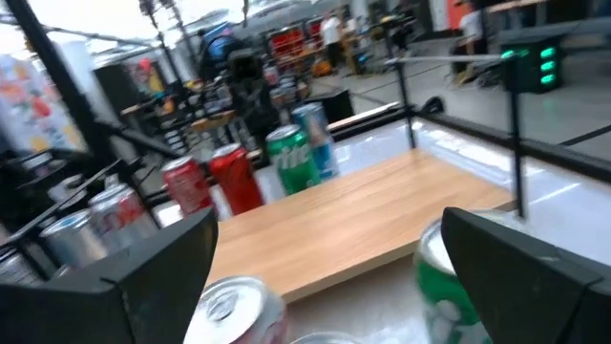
**For the fingers to point straight at the silver-topped can near column 74, row 243, how much horizontal and vertical travel is needed? Use a full sentence.**
The lateral and vertical move bringing the gripper in line with the silver-topped can near column 74, row 243 is 284 millimeters left and 155 millimeters down.

**Determine the axial distance between the fingertips and the red can near column 232, row 172. Use a full sentence.**
To be level with the red can near column 232, row 172, the gripper must still advance 368 millimeters.

**What's the straight-line gap from fingertip to the Diet Coke can near column 241, row 311? Use a full sentence.**
The straight-line distance between the gripper tips and the Diet Coke can near column 241, row 311 is 88 millimeters.

**Left or right of the gripper: the red can near column 232, row 172? Use a full sentence.**
From the hand's current position, the red can near column 232, row 172 is to the left.

**How much approach distance remains between the fingertips and the silver-topped can near column 74, row 243? Use a full sentence.**
Counting only the direction the gripper points, the silver-topped can near column 74, row 243 is ahead of the jaw tips by 218 millimeters.

